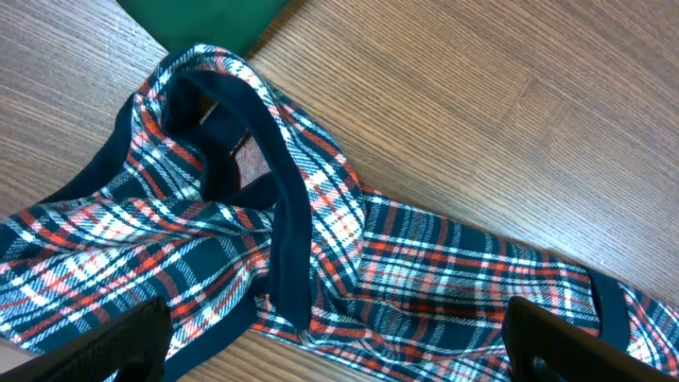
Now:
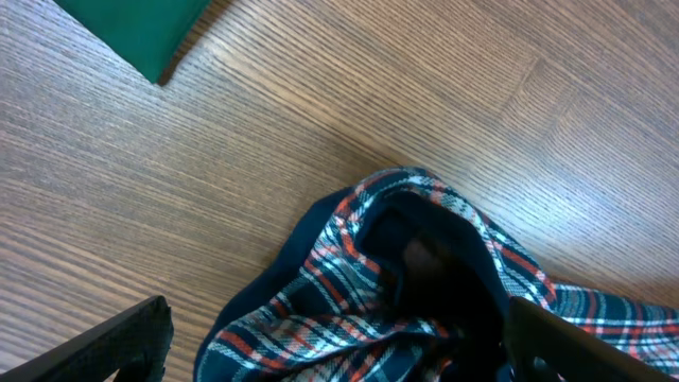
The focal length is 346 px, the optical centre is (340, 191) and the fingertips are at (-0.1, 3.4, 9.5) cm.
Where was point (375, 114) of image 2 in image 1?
[393, 123]
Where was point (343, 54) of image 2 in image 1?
[367, 74]
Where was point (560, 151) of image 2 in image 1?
[556, 158]
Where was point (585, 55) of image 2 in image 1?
[573, 76]
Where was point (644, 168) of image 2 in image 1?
[634, 175]
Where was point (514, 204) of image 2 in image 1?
[516, 205]
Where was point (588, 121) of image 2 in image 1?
[579, 132]
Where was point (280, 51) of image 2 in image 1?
[316, 71]
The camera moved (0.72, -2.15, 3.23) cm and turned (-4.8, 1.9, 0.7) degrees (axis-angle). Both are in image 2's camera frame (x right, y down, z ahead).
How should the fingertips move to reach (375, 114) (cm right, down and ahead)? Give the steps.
Match in image 1: (393, 123)
Lens distortion: small
Corrected for the turn = (393, 123) rotated by (4.8, -1.9, -0.7) degrees = (381, 92)
Shift in y = 92 - 114 = -22 px
Pixels from centre = 92 - 191 = -99 px
Depth = (focal length * move down - pixels from centre * move ahead) / shift = (346 * (-2.15) - (-99) * 3.23) / (-22) = (-743.9 - (-319.77)) / (-22) = -424.13 / (-22) = 19.3 cm
Right of the camera = (x - centre x) * depth / focal length = (375 - 340) * 19.3 / 346 = 2.0 cm
Down from the camera = (y - centre y) * depth / focal length = (114 - 191) * 19.3 / 346 = -4.3 cm
From the fingertips = (right, down, depth) - fingertips = (2.0, -4.3, 19.3) - (-0.1, 3.4, 9.5) = (2.1, -7.7, 9.8) cm
Between the fingers? no
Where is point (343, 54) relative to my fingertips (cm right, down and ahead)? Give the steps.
Match in image 1: (367, 74)
Lens distortion: small, but there's too little parallax to triangulate reliably
Depth by eye ≈ 18.2 cm
Right of the camera = (x - centre x) * depth / focal length = (343 - 340) * 18.2 / 346 = 0.2 cm
Down from the camera = (y - centre y) * depth / focal length = (54 - 191) * 18.2 / 346 = -7.2 cm
From the fingertips = (right, down, depth) - fingertips = (0.2, -7.2, 18.2) - (-0.1, 3.4, 9.5) = (0.3, -10.6, 8.7) cm
Between the fingers? no
